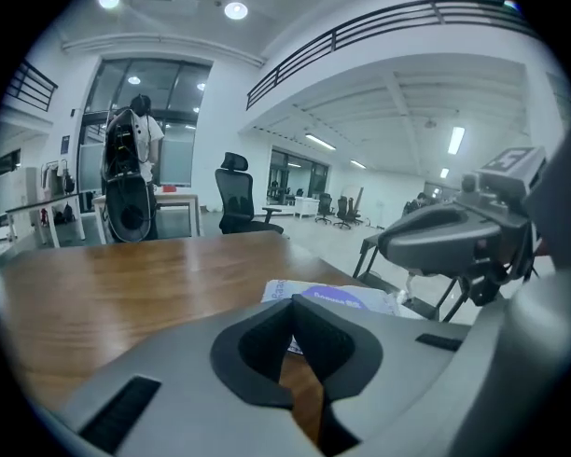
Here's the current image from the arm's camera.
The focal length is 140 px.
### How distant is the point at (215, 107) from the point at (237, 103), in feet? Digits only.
2.1

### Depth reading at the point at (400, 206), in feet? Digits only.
15.9

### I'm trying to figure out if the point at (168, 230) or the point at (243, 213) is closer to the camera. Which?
point at (243, 213)

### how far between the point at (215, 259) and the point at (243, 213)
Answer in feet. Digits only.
4.1

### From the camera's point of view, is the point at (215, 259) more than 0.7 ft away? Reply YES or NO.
YES.

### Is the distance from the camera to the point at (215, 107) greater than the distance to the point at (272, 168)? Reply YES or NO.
NO.

